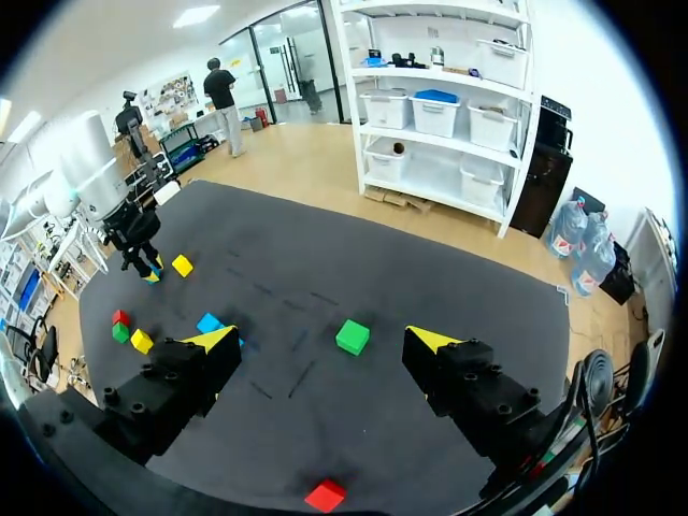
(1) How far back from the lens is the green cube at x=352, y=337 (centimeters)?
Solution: 25.4 centimeters.
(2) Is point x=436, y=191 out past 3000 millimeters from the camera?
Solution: No.
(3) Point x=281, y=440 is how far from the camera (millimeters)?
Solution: 196 millimeters.
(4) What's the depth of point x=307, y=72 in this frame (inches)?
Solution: 105.2 inches.
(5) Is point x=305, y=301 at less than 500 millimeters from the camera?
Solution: Yes.
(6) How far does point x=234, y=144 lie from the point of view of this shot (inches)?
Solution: 102.2 inches.
